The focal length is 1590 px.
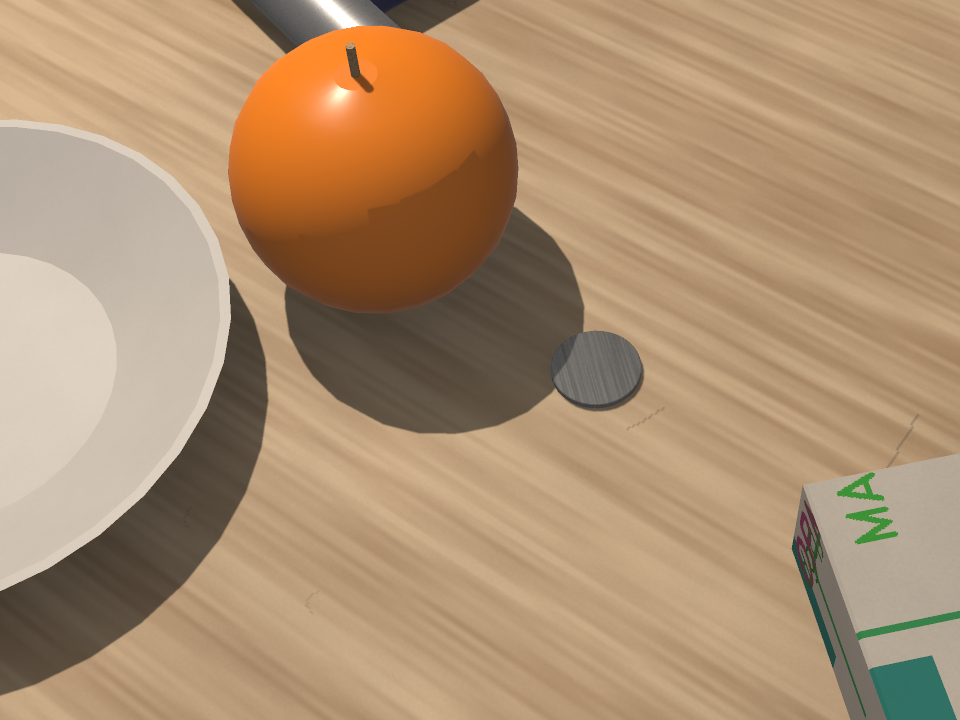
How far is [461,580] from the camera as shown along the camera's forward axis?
16.17 inches

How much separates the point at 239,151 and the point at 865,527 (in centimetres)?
18.9

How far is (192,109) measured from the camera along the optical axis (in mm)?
517

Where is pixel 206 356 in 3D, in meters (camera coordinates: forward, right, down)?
(0.431, -0.074, -0.001)

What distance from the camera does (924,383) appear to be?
0.435 metres

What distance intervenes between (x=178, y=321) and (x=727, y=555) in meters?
0.165

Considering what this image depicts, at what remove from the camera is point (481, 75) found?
0.438 metres

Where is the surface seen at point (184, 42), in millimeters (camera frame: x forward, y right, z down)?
(535, -99, -107)

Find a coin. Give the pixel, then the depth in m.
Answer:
(596, 369), 0.443 m

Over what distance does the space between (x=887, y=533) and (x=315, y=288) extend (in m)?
0.162

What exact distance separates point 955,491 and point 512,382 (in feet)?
0.415

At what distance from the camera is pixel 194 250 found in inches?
17.90

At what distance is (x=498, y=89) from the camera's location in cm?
51.1

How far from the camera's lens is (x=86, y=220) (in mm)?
477

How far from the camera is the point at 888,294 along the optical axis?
0.453 m

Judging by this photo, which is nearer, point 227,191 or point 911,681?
point 911,681

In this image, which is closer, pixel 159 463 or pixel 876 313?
pixel 159 463

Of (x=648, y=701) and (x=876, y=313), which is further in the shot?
(x=876, y=313)
